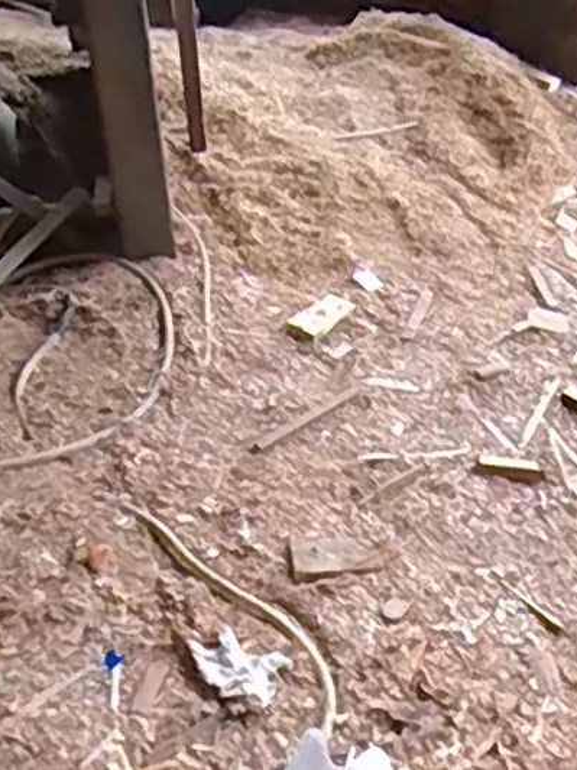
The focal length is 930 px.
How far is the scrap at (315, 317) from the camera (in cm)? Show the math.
Edges: (293, 335), (349, 301)
Physical size ~ 9.1 cm
Size in pixels = sqrt((349 - 293)**2 + (335 - 301)**2) = 66 px
Depth = focal length * physical size / size in pixels = 930 * 9.1 / 66 = 128.2 cm
